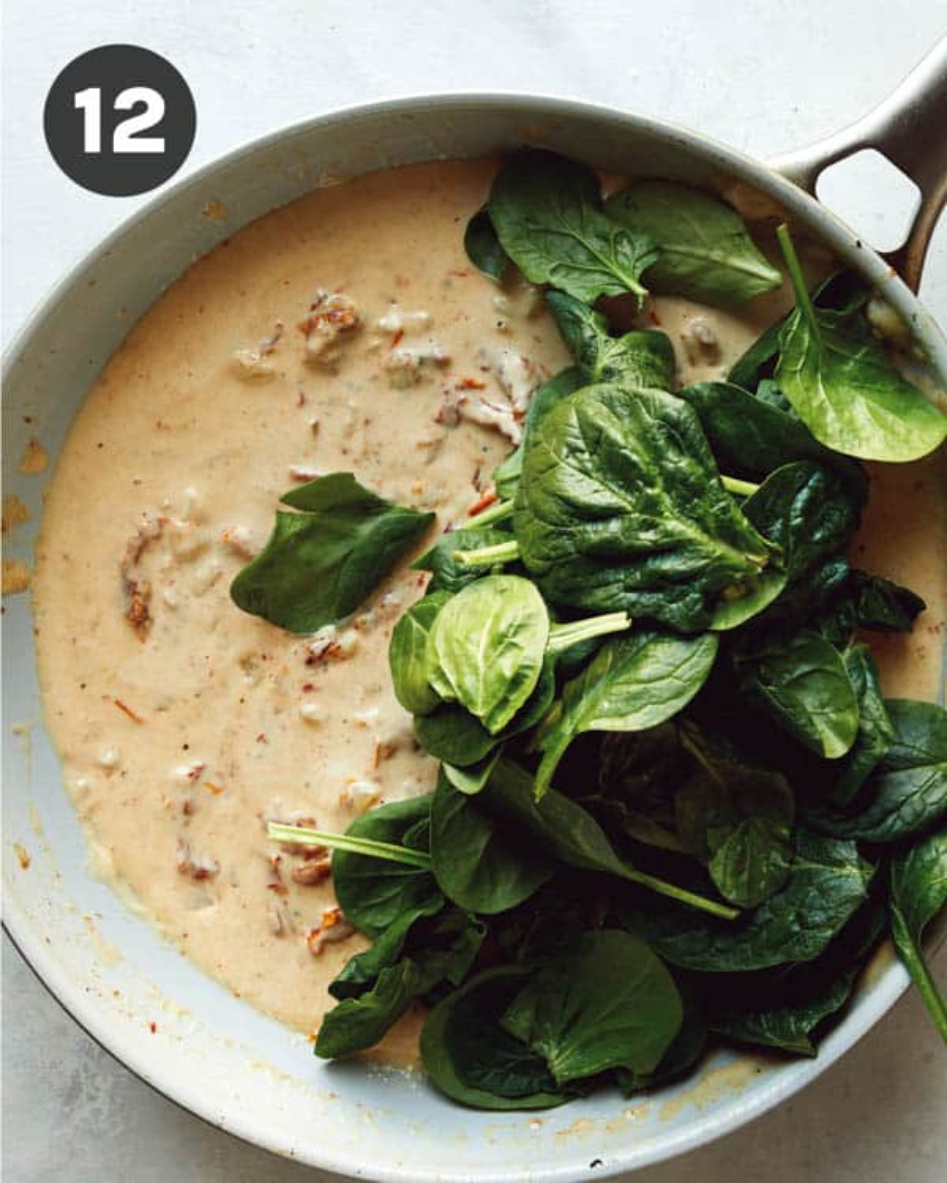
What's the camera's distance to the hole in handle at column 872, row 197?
64 centimetres.
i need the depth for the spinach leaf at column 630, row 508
56 centimetres.
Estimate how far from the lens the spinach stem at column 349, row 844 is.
60 centimetres.
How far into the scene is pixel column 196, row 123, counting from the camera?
65 centimetres.
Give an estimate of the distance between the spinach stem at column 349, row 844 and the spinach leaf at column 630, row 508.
12 centimetres.
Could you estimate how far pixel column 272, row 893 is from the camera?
62 centimetres.
